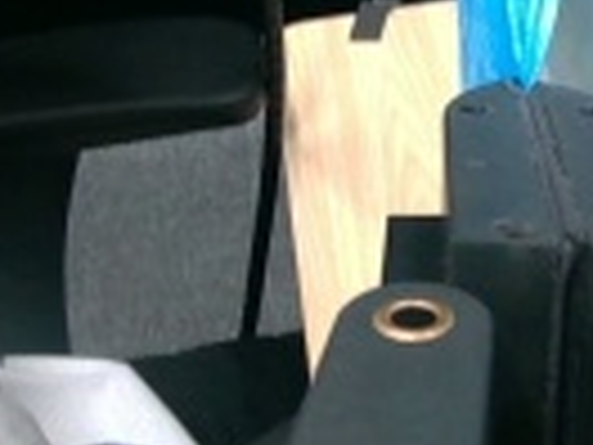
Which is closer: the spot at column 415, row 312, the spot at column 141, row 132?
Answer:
the spot at column 415, row 312
